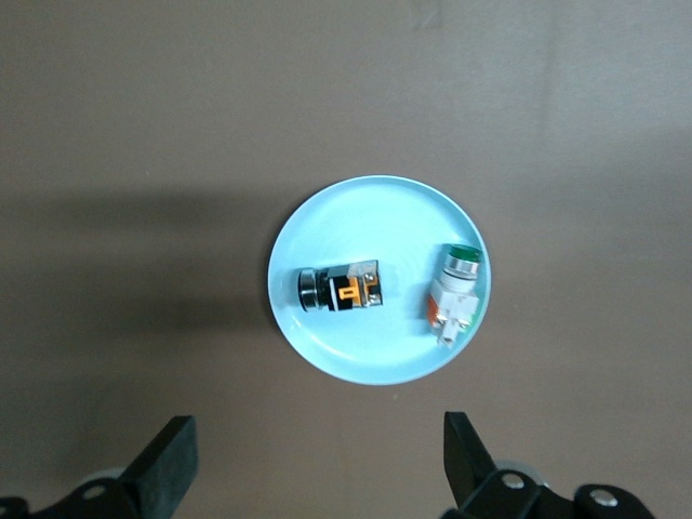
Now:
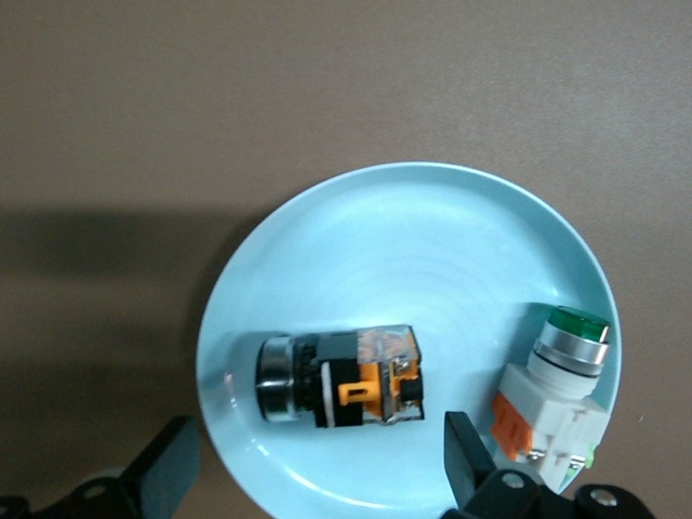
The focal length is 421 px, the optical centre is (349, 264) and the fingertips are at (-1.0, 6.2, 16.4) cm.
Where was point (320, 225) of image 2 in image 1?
[326, 209]
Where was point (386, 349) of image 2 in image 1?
[363, 271]
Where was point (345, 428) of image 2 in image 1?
[343, 311]
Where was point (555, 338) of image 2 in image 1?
[451, 262]
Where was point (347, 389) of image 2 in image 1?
[343, 291]
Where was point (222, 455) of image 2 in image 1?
[283, 329]
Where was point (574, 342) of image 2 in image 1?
[459, 262]
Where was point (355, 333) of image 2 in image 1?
[348, 265]
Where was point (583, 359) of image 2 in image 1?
[465, 271]
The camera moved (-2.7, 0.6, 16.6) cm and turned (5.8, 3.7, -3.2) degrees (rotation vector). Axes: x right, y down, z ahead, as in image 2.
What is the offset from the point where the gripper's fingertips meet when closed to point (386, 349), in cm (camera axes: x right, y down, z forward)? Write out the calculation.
Same point in image 1: (363, 271)
Lens distortion: small
Without the rotation = (363, 271) rotated by (-5.8, -3.7, 3.2) degrees = (334, 314)
Disparity in x = 334 - 386 = -52 px
Pixels from centre = 334 - 349 = -15 px
Depth = (focal length * move right - pixels from centre * move ahead) / disparity = (421 * (-2.7) - (-15) * 16.6) / (-52) = (-1136.7 - (-249)) / (-52) = -887.7 / (-52) = 17.1 cm
Right of the camera = (x - centre x) * depth / focal length = (386 - 349) * 17.1 / 421 = 1.5 cm
Down from the camera = (y - centre y) * depth / focal length = (349 - 264) * 17.1 / 421 = 3.5 cm
Offset = (right, down, depth) - fingertips = (1.5, 3.5, 17.1) - (-1.0, 6.2, 16.4) = (2.5, -2.7, 0.7) cm
Is that point where the fingertips would close? no
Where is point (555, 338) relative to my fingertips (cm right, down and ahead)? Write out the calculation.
Same point in image 1: (451, 262)
Lens distortion: small
Without the rotation = (451, 262) rotated by (-5.8, -3.7, 3.2) degrees = (422, 309)
Disparity in x = 422 - 555 = -133 px
Pixels from centre = 422 - 349 = 73 px
Depth = (focal length * move right - pixels from centre * move ahead) / disparity = (421 * (-2.7) - 73 * 16.6) / (-133) = (-1136.7 - 1211.8) / (-133) = -2348.5 / (-133) = 17.7 cm
Right of the camera = (x - centre x) * depth / focal length = (555 - 349) * 17.7 / 421 = 8.7 cm
Down from the camera = (y - centre y) * depth / focal length = (338 - 264) * 17.7 / 421 = 3.1 cm
Offset = (right, down, depth) - fingertips = (8.7, 3.1, 17.7) - (-1.0, 6.2, 16.4) = (9.7, -3.1, 1.3) cm
Is that point where the fingertips would close? no
